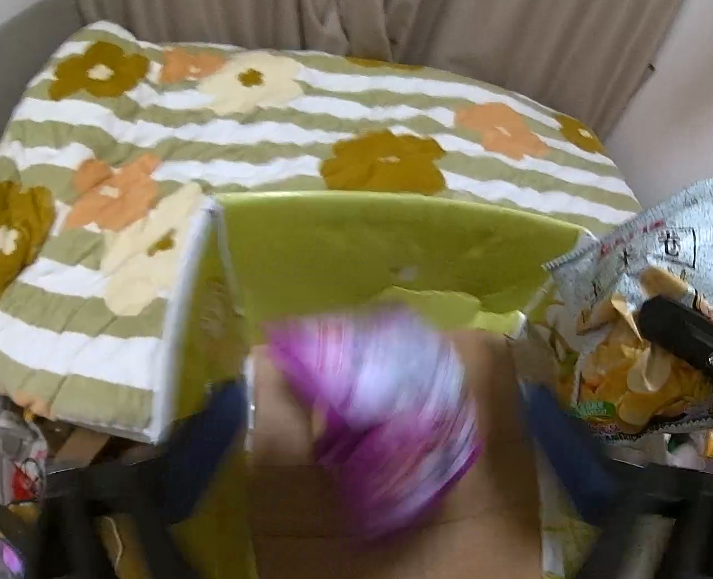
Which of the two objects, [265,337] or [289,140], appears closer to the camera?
[265,337]

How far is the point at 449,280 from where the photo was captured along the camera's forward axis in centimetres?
24.3

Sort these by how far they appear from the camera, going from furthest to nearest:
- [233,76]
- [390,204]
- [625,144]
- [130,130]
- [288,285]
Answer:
[625,144]
[233,76]
[130,130]
[288,285]
[390,204]

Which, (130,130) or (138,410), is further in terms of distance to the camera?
(130,130)

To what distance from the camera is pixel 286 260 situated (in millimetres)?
201

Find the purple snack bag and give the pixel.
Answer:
(381, 409)

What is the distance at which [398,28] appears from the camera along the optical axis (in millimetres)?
837

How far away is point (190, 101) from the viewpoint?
682 mm

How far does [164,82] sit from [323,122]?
487 millimetres

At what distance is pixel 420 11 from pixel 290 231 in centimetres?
104.9

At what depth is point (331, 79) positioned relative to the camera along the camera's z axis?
0.788 m

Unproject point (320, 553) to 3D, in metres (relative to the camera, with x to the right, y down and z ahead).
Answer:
(-0.031, 0.185, 0.189)

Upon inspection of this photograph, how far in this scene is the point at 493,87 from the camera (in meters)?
0.871

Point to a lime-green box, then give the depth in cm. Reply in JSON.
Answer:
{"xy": [387, 259], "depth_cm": 21.6}

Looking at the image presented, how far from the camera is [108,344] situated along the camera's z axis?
0.416 m

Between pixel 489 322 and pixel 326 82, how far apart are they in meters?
0.787

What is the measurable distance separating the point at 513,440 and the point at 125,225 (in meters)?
0.665

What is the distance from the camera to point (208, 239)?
163 millimetres

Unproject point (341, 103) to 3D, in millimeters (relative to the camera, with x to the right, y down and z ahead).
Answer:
(-44, -454, 754)
